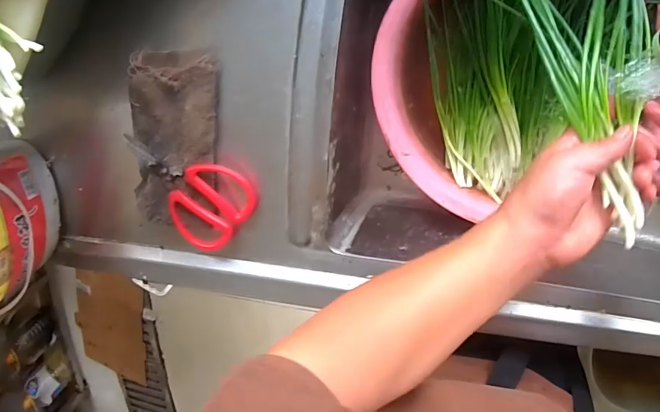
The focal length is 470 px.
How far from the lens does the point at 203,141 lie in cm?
46.0

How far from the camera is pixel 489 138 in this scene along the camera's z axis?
522 mm

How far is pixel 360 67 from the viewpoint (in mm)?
539

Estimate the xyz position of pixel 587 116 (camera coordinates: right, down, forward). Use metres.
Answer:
(0.190, -0.076, 0.312)

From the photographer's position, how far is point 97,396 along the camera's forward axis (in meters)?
1.90

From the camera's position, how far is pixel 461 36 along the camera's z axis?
0.49 meters

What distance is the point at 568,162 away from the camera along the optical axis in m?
0.30

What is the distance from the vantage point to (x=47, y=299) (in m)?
1.68

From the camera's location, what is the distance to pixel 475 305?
1.049 ft

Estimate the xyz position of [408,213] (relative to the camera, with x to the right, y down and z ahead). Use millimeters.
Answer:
(102, 10, 607)

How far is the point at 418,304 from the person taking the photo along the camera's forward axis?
30.7 cm
